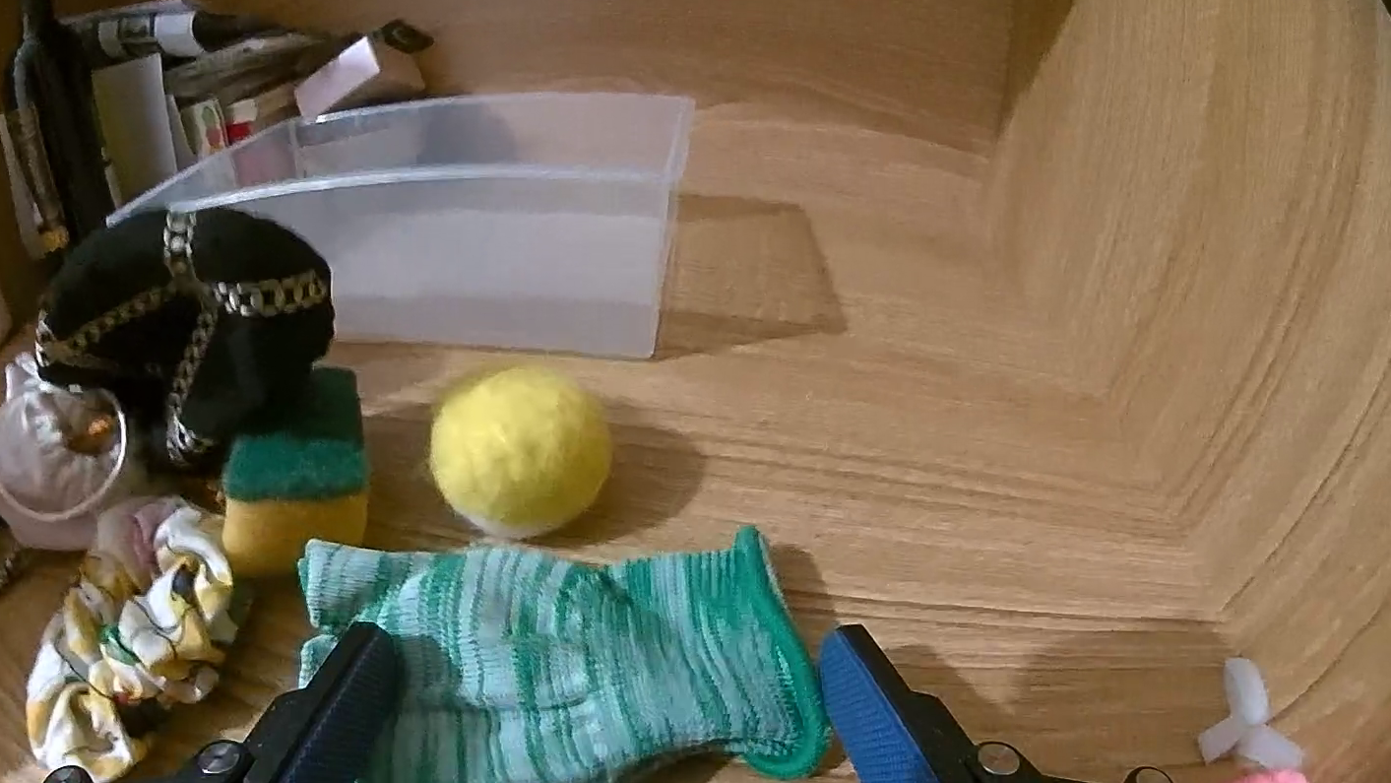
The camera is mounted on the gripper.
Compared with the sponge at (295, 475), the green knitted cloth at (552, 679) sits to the right in the photo.
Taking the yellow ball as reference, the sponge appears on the left side in the photo.
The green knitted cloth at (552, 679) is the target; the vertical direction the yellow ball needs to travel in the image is down.
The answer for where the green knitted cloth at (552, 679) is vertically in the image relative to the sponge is down.
